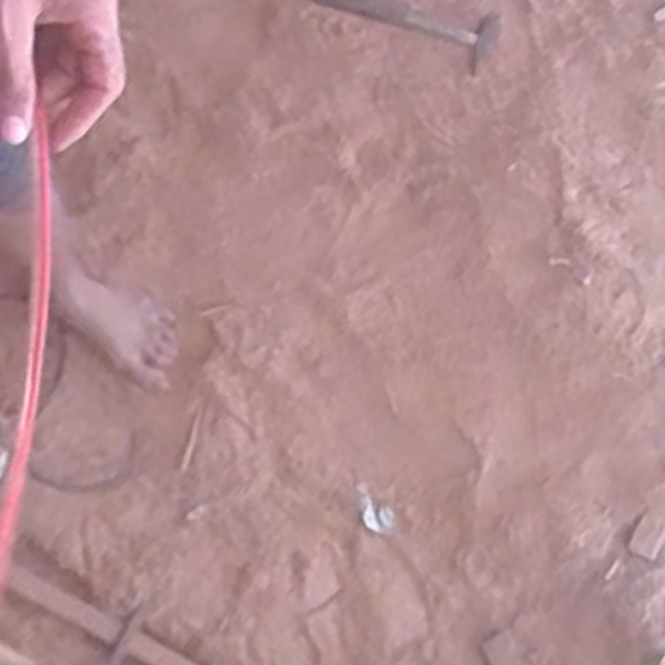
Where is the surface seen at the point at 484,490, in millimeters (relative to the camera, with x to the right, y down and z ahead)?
(199, 202, 1273)

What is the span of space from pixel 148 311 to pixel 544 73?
25.48 inches

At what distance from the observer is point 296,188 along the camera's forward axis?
1.272m

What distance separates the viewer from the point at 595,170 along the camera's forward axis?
4.214 ft

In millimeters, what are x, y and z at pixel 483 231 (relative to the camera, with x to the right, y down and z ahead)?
(205, -141, 1269)

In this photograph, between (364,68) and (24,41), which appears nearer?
(24,41)

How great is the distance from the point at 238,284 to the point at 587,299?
1.541ft

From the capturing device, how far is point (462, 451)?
4.189 ft

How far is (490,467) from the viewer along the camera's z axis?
127.4cm

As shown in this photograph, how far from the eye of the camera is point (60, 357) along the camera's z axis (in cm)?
124.0

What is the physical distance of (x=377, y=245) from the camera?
1271 mm

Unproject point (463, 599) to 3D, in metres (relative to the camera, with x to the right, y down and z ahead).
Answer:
(0.166, 0.335, 1.256)

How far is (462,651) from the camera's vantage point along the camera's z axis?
48.86 inches

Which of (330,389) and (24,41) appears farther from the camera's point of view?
(330,389)

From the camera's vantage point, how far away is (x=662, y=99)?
1305mm

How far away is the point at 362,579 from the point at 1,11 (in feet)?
3.145

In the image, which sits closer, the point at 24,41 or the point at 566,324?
the point at 24,41

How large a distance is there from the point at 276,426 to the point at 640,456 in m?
0.476

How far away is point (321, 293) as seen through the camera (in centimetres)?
127.6

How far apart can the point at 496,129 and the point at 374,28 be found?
0.737 ft

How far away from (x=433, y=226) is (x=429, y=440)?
28.6 centimetres
